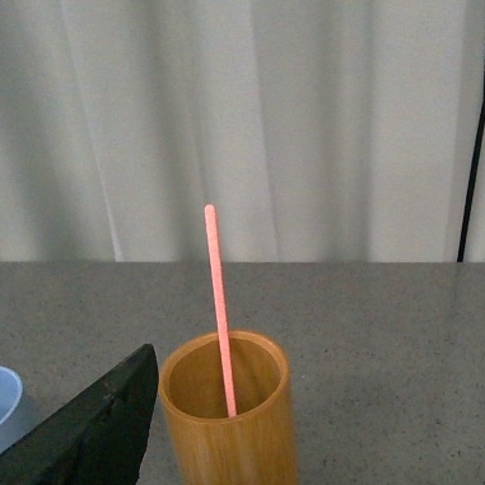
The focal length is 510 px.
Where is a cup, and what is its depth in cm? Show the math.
Pixel: (234, 461)
Opposite edges: (172, 443), (292, 434)
Size in the image = √((292 - 172)² + (443 - 434)²) = 120 px
Physical size ≈ 7.1 cm
Distance from the camera = focal length · physical size / size in the image = 510 · 7.1 / 120 = 30.2 cm
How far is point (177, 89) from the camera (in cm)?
58.6
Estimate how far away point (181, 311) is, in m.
0.571
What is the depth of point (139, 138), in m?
0.586
